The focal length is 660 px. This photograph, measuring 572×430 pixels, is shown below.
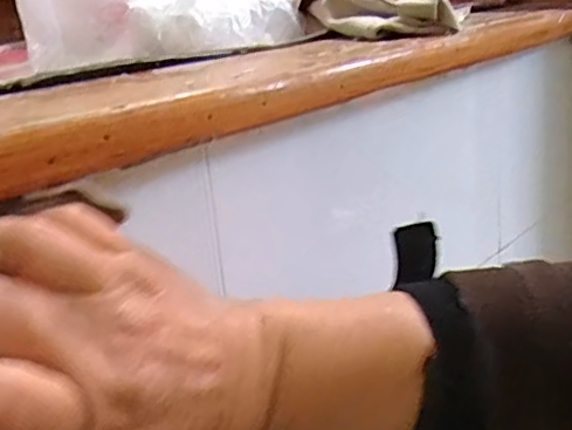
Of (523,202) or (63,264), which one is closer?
(63,264)

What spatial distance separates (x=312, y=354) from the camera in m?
0.247

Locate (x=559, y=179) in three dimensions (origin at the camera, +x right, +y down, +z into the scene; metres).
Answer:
(0.288, -0.037, 0.685)

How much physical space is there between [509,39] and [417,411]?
0.310 m

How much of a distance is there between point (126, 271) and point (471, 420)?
143mm

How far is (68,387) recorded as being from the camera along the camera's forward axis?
0.622 feet

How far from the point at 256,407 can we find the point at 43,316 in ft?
0.273

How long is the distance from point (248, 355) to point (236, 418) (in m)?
0.022

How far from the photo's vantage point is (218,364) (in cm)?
23.4

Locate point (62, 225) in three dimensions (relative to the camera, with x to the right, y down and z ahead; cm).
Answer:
(-6.9, 0.3, 20.9)

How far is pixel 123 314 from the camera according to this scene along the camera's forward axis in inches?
8.31

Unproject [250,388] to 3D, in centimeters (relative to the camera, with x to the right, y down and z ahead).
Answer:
(-1.2, 6.0, 23.6)

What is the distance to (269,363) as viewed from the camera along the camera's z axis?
0.241 m

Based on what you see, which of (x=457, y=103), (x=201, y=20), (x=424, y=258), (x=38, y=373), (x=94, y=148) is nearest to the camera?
(x=38, y=373)

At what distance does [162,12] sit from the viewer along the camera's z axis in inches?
17.13

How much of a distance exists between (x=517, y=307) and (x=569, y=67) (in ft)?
1.554

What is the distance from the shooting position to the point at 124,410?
0.203 metres

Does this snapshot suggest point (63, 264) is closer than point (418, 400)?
Yes

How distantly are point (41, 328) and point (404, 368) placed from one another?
12.8cm

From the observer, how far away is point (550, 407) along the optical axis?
260mm

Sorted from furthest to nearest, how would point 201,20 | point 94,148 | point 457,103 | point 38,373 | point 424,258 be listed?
1. point 457,103
2. point 201,20
3. point 424,258
4. point 94,148
5. point 38,373

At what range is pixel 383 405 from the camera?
25.0 centimetres

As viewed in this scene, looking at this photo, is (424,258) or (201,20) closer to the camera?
(424,258)
